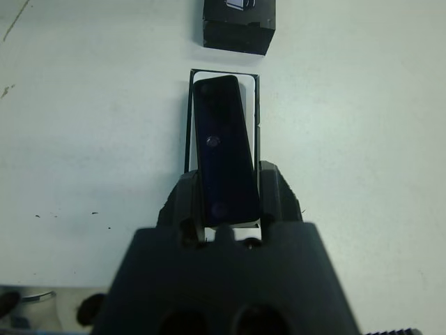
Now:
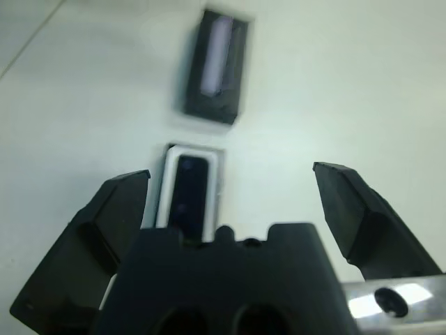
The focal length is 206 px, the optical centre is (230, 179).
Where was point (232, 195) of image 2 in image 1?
[274, 132]
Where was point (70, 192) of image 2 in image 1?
[93, 134]
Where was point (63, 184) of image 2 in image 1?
[86, 126]
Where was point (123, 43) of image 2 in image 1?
out of view
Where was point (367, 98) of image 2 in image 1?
[434, 14]
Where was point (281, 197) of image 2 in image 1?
[335, 134]
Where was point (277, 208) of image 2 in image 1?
[331, 147]
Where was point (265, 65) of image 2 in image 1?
out of view
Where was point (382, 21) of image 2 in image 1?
out of view
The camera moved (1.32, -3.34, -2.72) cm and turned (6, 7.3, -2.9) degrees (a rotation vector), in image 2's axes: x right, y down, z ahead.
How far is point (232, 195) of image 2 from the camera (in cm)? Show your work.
Same point in image 1: (274, 132)
Lens distortion: small
With the camera's turn undone = (274, 132) rotated by (-6, -7.3, 2.9) degrees = (248, 156)
Parallax in y = 156 - 195 = -39 px
Pixels from centre = 156 - 179 = -23 px
Depth = (focal length × move down - pixels from centre × move ahead) / parallax = (206 × (-3.34) - (-23) × (-2.72)) / (-39) = (-688.04 - 62.56) / (-39) = -750.6 / (-39) = 19.2 cm
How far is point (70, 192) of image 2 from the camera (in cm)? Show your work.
Same point in image 1: (93, 134)
Lens distortion: small
With the camera's turn undone = (93, 134) rotated by (-6, -7.3, 2.9) degrees = (57, 145)
Parallax in y = 145 - 192 = -47 px
Pixels from centre = 145 - 179 = -34 px
Depth = (focal length × move down - pixels from centre × move ahead) / parallax = (206 × (-3.34) - (-34) × (-2.72)) / (-47) = (-688.04 - 92.48) / (-47) = -780.52 / (-47) = 16.6 cm
